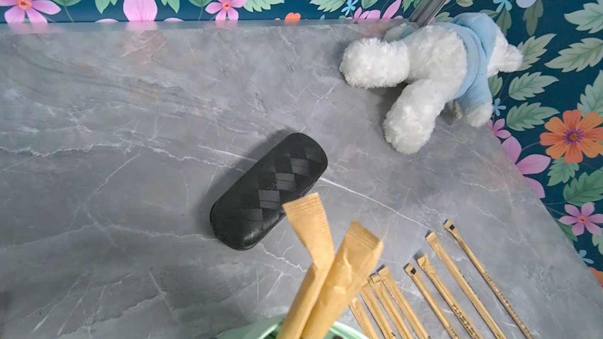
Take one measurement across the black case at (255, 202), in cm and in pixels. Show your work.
True size: about 15.4 cm
Edges: (219, 239), (316, 142)
Apparent size = sqrt((316 - 219)^2 + (239 - 142)^2) = 137 px
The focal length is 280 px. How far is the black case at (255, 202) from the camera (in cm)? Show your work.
Depth = focal length * true size / apparent size = 280 * 15.4 / 137 = 31.5 cm
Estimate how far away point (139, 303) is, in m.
0.245
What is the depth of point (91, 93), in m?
0.310
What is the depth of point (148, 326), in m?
0.240
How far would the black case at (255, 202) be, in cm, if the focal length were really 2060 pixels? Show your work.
Depth = focal length * true size / apparent size = 2060 * 15.4 / 137 = 231.6 cm
